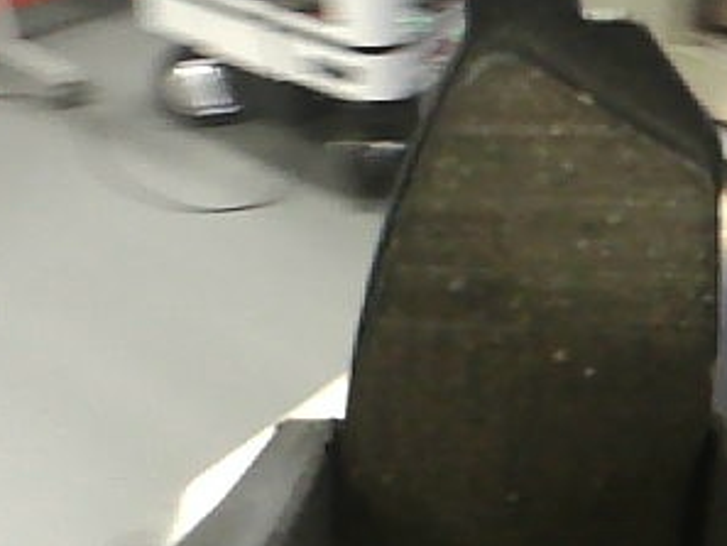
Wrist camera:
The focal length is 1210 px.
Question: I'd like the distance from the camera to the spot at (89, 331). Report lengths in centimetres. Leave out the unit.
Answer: 205.9

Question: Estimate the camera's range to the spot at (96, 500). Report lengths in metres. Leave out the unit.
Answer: 1.730

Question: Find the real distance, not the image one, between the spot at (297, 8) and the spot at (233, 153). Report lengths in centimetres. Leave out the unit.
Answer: 40.4

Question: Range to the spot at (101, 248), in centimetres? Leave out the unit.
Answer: 227.0

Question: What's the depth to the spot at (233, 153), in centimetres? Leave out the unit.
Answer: 251.7

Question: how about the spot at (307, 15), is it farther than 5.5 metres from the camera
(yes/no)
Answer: no

